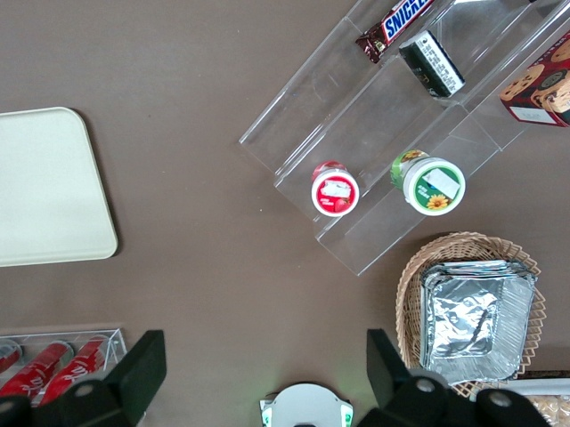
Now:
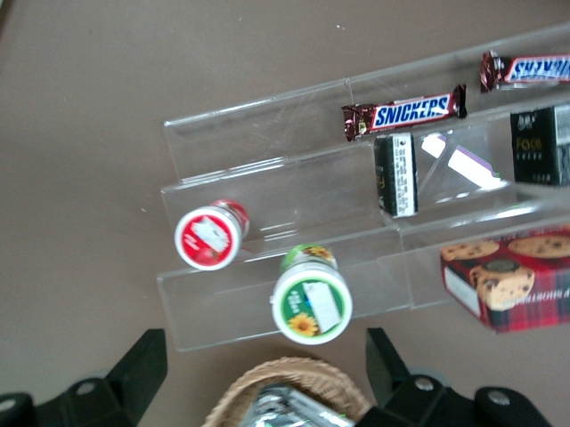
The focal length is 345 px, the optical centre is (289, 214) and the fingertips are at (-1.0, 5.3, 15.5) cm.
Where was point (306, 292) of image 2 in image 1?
[428, 181]
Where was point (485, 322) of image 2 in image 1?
[563, 124]
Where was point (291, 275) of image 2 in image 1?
[411, 178]
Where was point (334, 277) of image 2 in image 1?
[438, 161]
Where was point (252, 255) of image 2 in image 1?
[364, 188]
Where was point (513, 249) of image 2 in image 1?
[556, 59]
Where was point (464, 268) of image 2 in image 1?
[525, 98]
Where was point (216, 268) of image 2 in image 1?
[352, 208]
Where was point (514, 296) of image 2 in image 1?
out of view
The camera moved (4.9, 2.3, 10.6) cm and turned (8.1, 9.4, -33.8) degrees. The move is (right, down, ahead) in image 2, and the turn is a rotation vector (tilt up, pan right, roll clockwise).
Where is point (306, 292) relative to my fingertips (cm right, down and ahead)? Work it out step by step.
Same point in image 1: (428, 181)
Lens distortion: small
With the camera's turn undone = (428, 181) rotated by (-8.1, -9.4, 33.8) degrees = (351, 292)
Parallax in x = 351 − 306 = 45 px
Pixels from centre = 351 − 289 = 62 px
Depth = (focal length × move right − pixels from centre × move ahead) ÷ parallax = (345 × 4.9 − 62 × 10.6) ÷ 45 = (1690.5 − 657.2) ÷ 45 = 1033.3 ÷ 45 = 23.0 cm
Right of the camera = (x − centre x) × depth ÷ focal length = (306 − 289) × 23.0 ÷ 345 = 1.1 cm
Down from the camera = (y − centre y) × depth ÷ focal length = (292 − 214) × 23.0 ÷ 345 = 5.2 cm
From the fingertips = (right, down, depth) − fingertips = (1.1, 5.2, 23.0) − (-1.0, 5.3, 15.5) = (2.1, -0.1, 7.5) cm
Is that point where the fingertips would close? no
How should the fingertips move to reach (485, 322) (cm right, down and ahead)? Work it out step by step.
Same point in image 1: (563, 124)
Lens distortion: small, but there's too little parallax to triangulate reliably
Estimated depth ≈ 24.5 cm
Right of the camera ≈ 14.2 cm
Down from the camera ≈ 7.8 cm
From the fingertips = (right, down, depth) − fingertips = (14.2, 7.8, 24.5) − (-1.0, 5.3, 15.5) = (15.2, 2.5, 9.0) cm
Is that point where the fingertips would close? no
